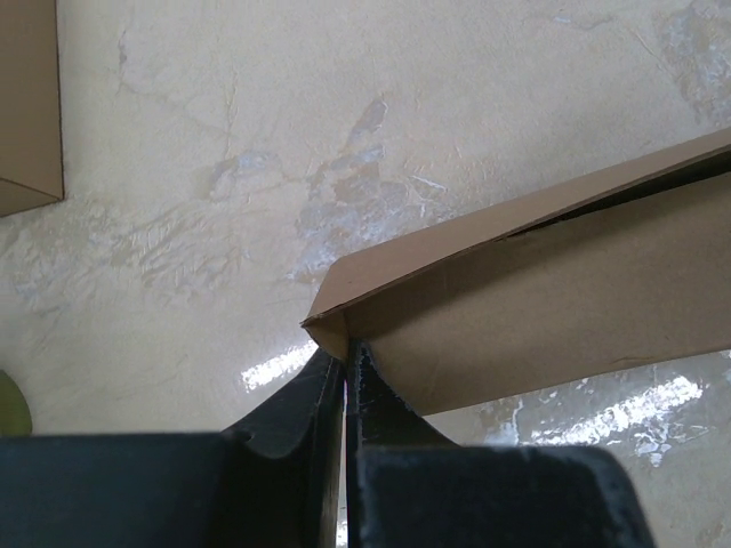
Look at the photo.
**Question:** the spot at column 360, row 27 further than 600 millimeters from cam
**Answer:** Nope

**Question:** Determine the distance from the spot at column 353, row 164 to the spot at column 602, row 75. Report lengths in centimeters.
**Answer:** 14.1 centimeters

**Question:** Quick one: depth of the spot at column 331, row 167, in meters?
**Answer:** 0.260 meters

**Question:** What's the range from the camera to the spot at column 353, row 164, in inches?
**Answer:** 10.1 inches

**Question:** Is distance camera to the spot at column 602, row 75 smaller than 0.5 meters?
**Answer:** Yep

